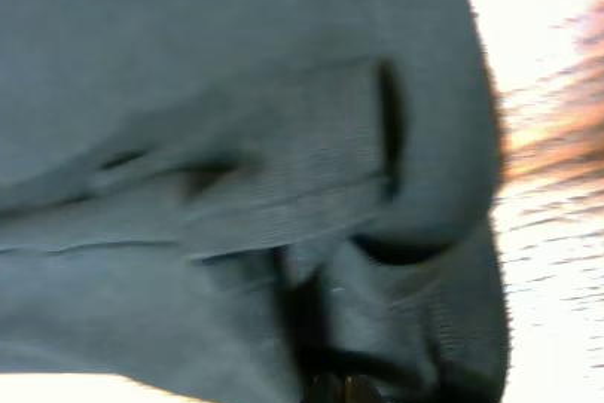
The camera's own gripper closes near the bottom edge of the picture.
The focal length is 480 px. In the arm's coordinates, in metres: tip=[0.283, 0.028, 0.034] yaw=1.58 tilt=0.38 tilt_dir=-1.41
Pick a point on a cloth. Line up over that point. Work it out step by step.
Cloth: pixel (185, 136)
Going straight down, the gripper lands at: (394, 297)
Gap right in the picture ≈ -0.066 m
Gap up in the picture ≈ 0.033 m
Picture right, in the arm's axes = (cos(yaw), sin(yaw)) = (cos(1.58), sin(1.58)) = (-0.009, 1.000)
Picture up, in the arm's axes = (-sin(yaw), cos(yaw)) = (-1.000, -0.009)
Move = gap right × picture right + gap up × picture up = -0.066 × (-0.009, 1.000) + 0.033 × (-1.000, -0.009) = (-0.032, -0.066) m
New position = tip + move = (0.283, 0.028) + (-0.032, -0.066) = (0.251, -0.038) m
Distance to move = √((-0.032)² + (-0.066)²) = 0.073 m
Already lined up (within 0.02 m)? 0.073 ≥ 0.02, so no
